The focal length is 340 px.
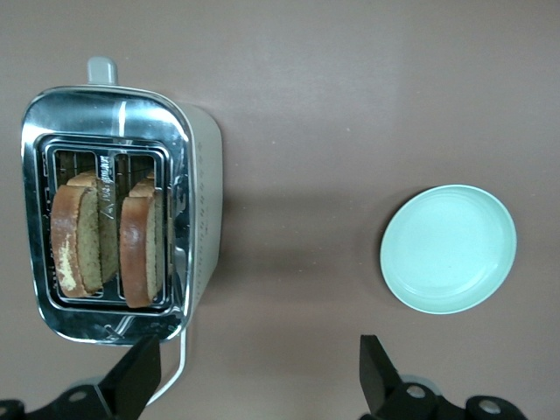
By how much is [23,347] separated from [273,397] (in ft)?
1.349

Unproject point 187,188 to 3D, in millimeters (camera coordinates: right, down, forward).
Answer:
(-86, -23, 308)

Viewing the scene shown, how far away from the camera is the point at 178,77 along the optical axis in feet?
1.488

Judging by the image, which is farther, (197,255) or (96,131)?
(197,255)

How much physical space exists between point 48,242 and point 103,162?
0.095 meters

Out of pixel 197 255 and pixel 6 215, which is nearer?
pixel 197 255

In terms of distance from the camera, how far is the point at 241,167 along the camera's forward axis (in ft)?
1.581

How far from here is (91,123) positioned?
0.943 feet

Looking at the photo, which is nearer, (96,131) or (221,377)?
(96,131)

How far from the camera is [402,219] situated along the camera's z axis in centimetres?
49.5

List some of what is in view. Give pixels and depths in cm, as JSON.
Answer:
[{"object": "beige chrome-topped toaster", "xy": [202, 175], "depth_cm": 34.5}]

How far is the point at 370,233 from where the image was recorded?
1.663 ft

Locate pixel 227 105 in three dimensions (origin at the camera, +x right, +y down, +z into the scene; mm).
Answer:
(-75, -148, 463)

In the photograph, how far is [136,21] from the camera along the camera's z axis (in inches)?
17.19

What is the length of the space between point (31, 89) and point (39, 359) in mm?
415

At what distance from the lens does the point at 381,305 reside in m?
0.533

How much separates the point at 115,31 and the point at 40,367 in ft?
1.736

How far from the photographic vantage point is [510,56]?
45.5 centimetres
